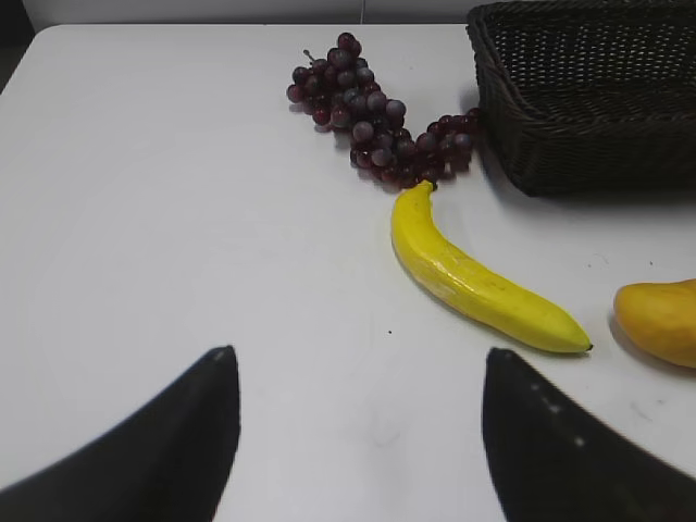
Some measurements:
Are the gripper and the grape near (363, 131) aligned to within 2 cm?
yes
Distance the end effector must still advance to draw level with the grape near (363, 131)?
Still 371 mm.
